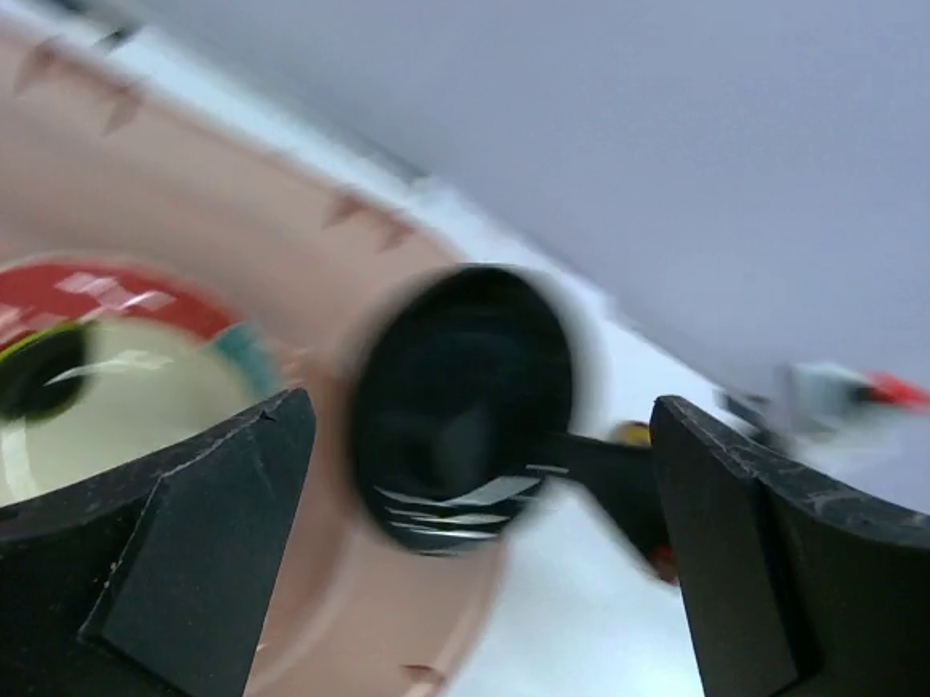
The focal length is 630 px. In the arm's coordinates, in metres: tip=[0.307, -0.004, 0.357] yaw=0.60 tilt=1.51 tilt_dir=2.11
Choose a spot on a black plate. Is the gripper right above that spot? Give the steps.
Black plate: at (462, 402)
Spot straight below the gripper: (108, 612)
Gap right in the image ≈ 0.092 m
Gap up in the image ≈ 0.085 m
Image right, in the arm's axes = (cos(yaw), sin(yaw)) = (cos(0.60), sin(0.60)) = (0.825, 0.565)
Image up, in the arm's axes = (-sin(yaw), cos(yaw)) = (-0.565, 0.825)
Move = gap right * image right + gap up * image up = 0.092 * (0.825, 0.565) + 0.085 * (-0.565, 0.825) = (0.028, 0.122) m
New position = tip + move = (0.307, -0.004) + (0.028, 0.122) = (0.335, 0.118) m
Distance to move = sqrt(0.028^2 + 0.122^2) = 0.125 m
Lined up (within 0.02 m)? 0.125 >= 0.02, so no
